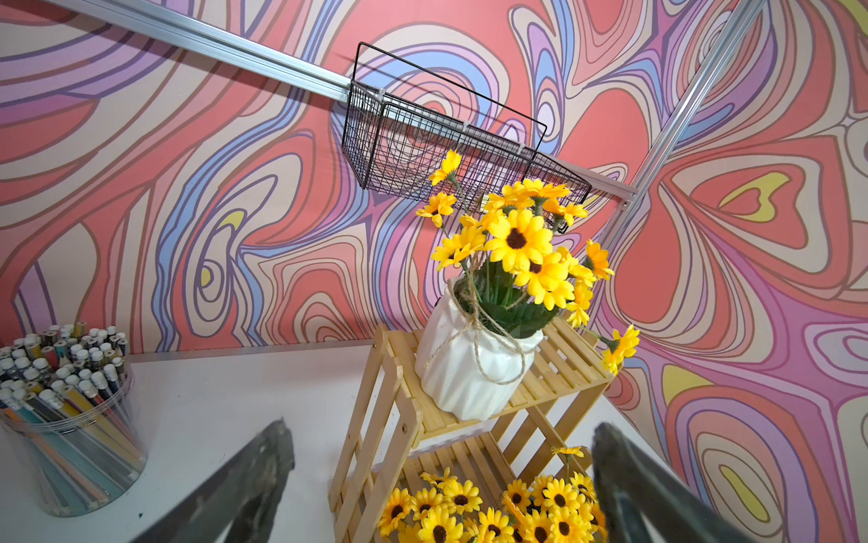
1. Taking min over x of the image's centre point and the top tier located at (568, 370), which would be picked, the object or the centre?
the centre
2. Moving the top tier located at (568, 370) and the twine located at (474, 325) only sideways so that one eclipses the other as seen from the camera, which does the eclipsing, the twine located at (474, 325) or the top tier located at (568, 370)?
the twine
